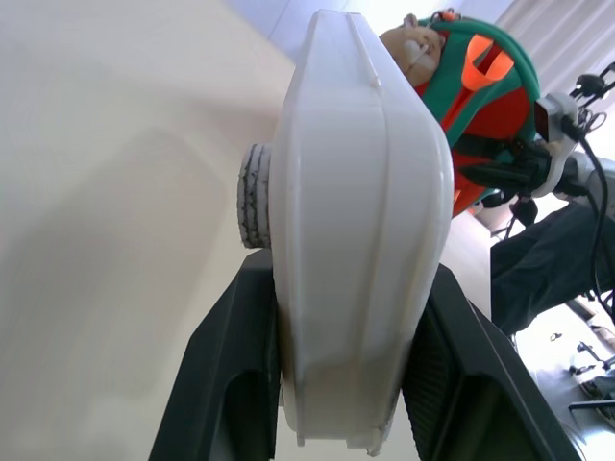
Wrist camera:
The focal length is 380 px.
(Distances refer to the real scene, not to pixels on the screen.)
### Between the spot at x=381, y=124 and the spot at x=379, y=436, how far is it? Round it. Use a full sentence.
The spot at x=379, y=436 and the spot at x=381, y=124 are 7 cm apart.

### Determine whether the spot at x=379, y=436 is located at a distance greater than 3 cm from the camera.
yes

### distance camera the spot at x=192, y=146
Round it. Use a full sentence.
The spot at x=192, y=146 appears at a camera distance of 29 cm.

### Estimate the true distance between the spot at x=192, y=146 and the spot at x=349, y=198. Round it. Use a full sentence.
The distance of the spot at x=192, y=146 from the spot at x=349, y=198 is about 26 cm.

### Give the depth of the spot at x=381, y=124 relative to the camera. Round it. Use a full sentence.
Measured from the camera, the spot at x=381, y=124 is 6 cm away.

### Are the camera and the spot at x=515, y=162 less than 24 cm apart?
no

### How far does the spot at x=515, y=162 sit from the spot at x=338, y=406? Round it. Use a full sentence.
From the spot at x=338, y=406 to the spot at x=515, y=162 it is 42 cm.

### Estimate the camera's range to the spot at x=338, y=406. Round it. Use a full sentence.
The camera sees the spot at x=338, y=406 at a depth of 8 cm.

